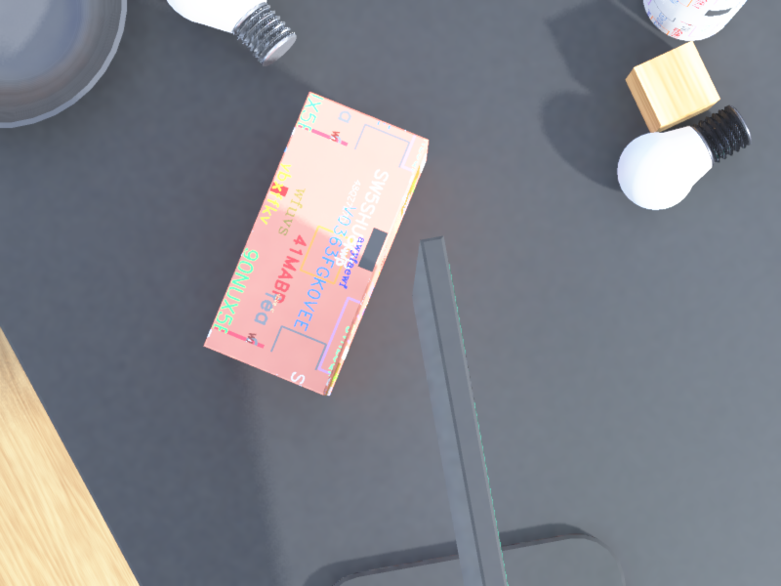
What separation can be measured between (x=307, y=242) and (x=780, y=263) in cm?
27.3

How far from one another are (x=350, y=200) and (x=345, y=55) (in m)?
0.12

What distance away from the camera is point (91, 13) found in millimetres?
956

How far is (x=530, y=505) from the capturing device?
3.102ft

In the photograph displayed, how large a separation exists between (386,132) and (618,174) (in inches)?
5.51

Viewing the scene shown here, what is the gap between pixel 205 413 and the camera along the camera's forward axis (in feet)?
3.12

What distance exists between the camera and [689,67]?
0.93 m

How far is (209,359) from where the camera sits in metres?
0.95

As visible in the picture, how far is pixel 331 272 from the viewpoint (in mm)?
876

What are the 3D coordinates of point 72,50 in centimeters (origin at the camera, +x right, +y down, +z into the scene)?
(-17.9, -13.7, 95.7)

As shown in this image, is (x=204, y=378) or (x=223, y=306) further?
(x=204, y=378)

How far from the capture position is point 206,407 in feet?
3.12

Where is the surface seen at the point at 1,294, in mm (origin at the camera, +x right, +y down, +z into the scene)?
(-218, 1, 954)

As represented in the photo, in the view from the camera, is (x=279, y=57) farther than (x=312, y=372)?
Yes

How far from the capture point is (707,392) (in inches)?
37.37

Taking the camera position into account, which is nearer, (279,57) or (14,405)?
(279,57)

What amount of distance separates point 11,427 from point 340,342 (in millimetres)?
991
